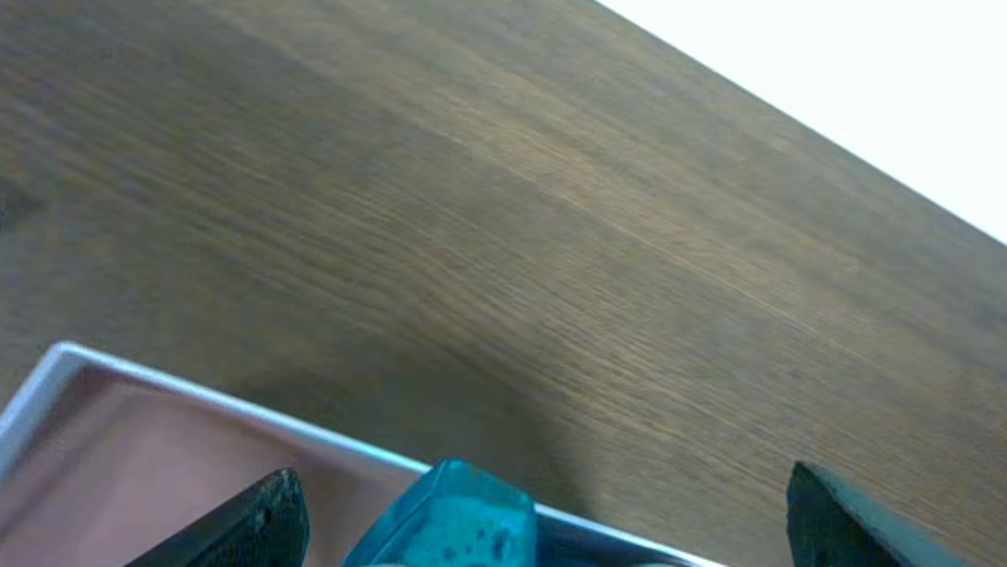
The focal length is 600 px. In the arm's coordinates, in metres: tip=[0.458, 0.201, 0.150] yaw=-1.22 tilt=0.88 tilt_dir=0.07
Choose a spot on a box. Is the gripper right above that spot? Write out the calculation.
Box: at (120, 448)
Spot straight below the gripper: (402, 525)
Offset right in the picture ≈ -0.103 m
Offset up in the picture ≈ 0.024 m
Picture right, in the arm's axes = (cos(yaw), sin(yaw)) = (cos(-1.22), sin(-1.22)) = (0.344, -0.939)
Picture up, in the arm's axes = (-sin(yaw), cos(yaw)) = (0.939, 0.344)
Move = offset right × picture right + offset up × picture up = -0.103 × (0.344, -0.939) + 0.024 × (0.939, 0.344) = (-0.013, 0.105) m
Goal = tip + move = (0.458, 0.201) + (-0.013, 0.105) = (0.445, 0.306) m
Length of the move = √((-0.013)² + 0.105²) = 0.106 m
Lined up (within 0.02 m)? 0.106 ≥ 0.02, so no
